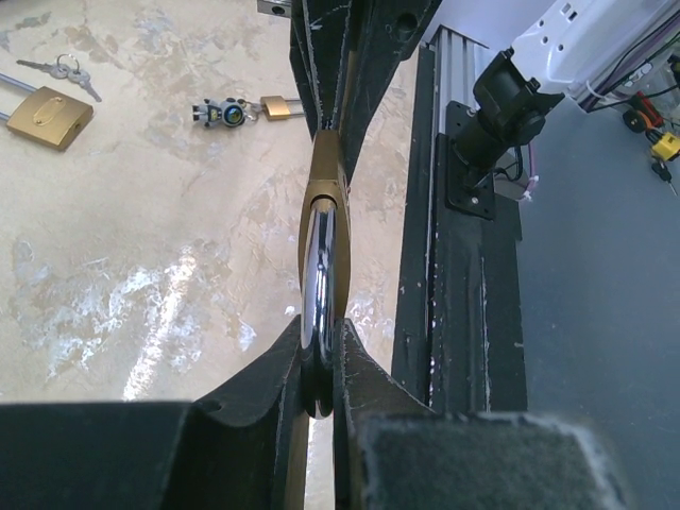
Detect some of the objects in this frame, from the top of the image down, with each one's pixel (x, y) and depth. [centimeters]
1. silver key: [60, 71]; 41.4 cm
2. silver key: [81, 78]; 42.0 cm
3. small robot keychain: [233, 113]; 44.2 cm

